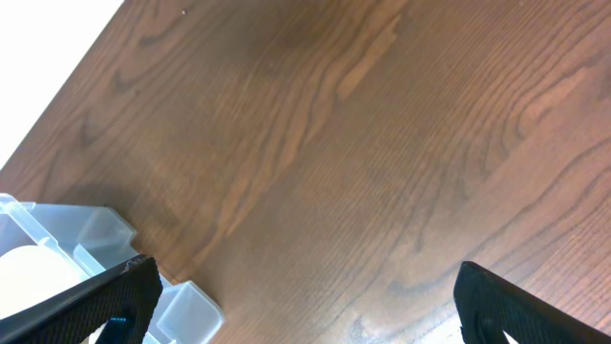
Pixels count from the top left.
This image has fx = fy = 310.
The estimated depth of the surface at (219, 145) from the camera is 40 cm.
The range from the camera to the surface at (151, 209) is 42 cm.
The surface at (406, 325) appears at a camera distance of 34 cm.
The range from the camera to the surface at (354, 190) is 36 cm.
